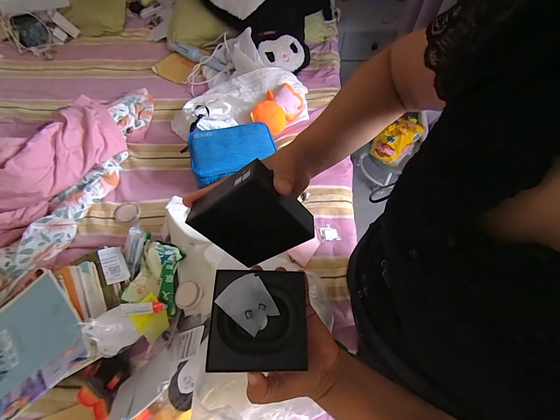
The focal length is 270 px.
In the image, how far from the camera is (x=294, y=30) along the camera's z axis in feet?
3.873

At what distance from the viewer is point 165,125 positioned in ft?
3.452

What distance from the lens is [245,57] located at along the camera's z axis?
1033 mm

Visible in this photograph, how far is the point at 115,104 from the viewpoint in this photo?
3.191ft

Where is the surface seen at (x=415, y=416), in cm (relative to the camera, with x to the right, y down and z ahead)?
(13.7, 20.8, 27.3)

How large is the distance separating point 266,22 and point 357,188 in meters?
0.920

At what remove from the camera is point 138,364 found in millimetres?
690

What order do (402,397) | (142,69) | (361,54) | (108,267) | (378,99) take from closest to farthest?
(402,397)
(378,99)
(108,267)
(142,69)
(361,54)

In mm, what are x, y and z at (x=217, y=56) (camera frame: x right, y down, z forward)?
(-265, -651, 1149)

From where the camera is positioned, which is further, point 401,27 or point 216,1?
point 401,27

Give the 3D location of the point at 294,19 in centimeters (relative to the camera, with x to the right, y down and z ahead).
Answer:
(5.9, -79.9, 113.6)

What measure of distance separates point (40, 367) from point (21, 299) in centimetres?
15.0

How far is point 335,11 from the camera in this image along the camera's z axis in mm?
1313

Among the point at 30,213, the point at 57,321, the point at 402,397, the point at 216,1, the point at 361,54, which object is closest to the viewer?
the point at 402,397

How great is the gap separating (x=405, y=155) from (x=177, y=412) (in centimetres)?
132.6

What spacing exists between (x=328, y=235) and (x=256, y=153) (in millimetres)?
337

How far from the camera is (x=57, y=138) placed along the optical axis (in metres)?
0.864

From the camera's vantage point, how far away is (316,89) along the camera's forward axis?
1088 millimetres

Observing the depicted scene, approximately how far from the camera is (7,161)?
74.6 cm

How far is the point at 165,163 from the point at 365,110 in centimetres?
78.8

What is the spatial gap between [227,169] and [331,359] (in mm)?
618

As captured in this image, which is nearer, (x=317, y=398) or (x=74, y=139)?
(x=317, y=398)

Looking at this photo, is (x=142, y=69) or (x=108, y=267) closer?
(x=108, y=267)
